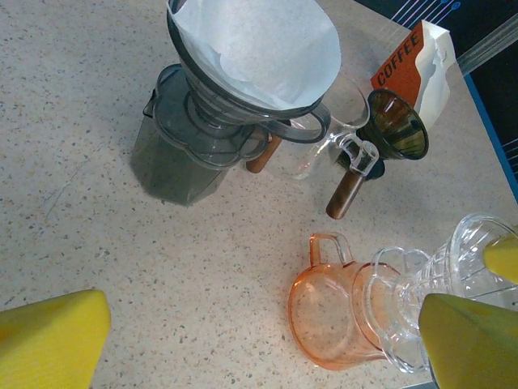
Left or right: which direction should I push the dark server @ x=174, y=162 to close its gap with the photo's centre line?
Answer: Right.
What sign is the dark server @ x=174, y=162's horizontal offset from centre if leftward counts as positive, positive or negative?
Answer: Positive.
